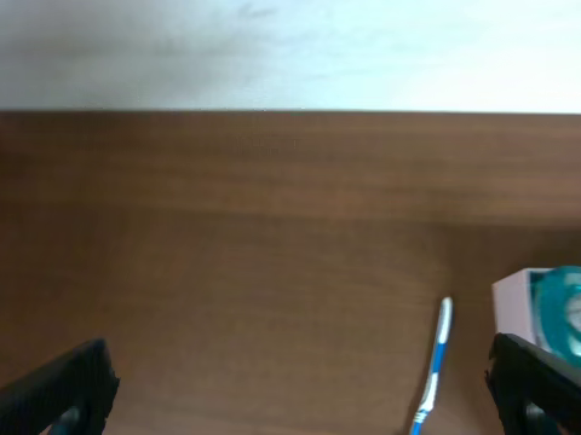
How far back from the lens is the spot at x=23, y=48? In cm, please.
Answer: 48.8 centimeters
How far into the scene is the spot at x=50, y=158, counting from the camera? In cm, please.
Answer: 59.8 centimeters
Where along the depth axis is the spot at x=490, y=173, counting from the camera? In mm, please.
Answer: 460 millimeters
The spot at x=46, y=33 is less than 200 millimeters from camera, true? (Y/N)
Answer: N
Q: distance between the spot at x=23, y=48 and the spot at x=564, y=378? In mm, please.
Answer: 610 millimeters
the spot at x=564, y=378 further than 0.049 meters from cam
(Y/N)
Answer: Y
